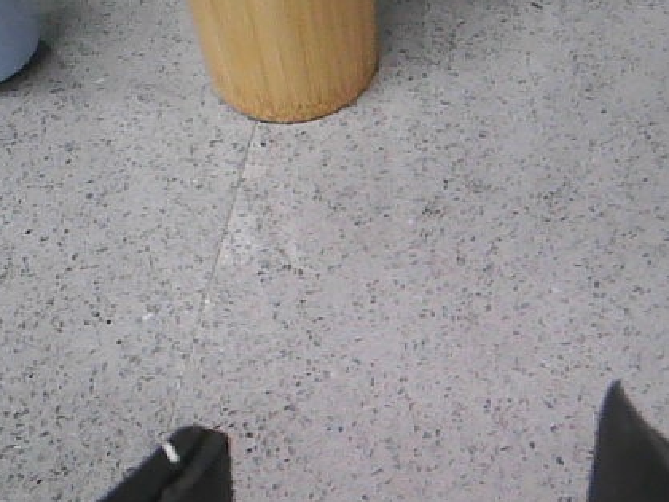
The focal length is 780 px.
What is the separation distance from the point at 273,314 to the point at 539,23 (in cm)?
19.7

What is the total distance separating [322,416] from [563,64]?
0.658ft

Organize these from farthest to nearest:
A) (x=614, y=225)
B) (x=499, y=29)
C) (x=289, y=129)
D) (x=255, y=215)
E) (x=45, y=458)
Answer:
(x=499, y=29) → (x=289, y=129) → (x=255, y=215) → (x=614, y=225) → (x=45, y=458)

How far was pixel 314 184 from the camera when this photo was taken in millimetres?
336

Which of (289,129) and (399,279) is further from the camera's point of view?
(289,129)

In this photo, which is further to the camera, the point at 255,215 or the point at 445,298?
the point at 255,215

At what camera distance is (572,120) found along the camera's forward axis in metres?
0.341

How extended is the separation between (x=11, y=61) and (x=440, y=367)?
24.5cm

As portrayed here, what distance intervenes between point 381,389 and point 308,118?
0.135m

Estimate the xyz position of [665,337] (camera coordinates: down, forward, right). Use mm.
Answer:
(31, 280, 121)

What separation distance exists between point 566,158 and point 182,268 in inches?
6.56

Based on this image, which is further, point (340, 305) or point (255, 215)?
point (255, 215)

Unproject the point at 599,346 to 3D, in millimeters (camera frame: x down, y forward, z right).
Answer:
(35, 281, 97)

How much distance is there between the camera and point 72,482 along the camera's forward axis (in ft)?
0.905

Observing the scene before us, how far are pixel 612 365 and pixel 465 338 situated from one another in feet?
0.175

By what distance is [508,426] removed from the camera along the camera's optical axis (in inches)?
10.57

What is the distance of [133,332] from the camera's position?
1.002 ft

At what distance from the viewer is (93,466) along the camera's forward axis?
27.8 centimetres

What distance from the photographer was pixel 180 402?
288 mm

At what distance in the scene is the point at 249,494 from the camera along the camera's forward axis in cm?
26.6

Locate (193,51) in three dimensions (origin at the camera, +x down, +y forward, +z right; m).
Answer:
(-0.096, 0.389, -0.068)

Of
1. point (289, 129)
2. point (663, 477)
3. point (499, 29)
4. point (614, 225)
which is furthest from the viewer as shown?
point (499, 29)

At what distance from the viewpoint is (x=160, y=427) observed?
0.283 metres
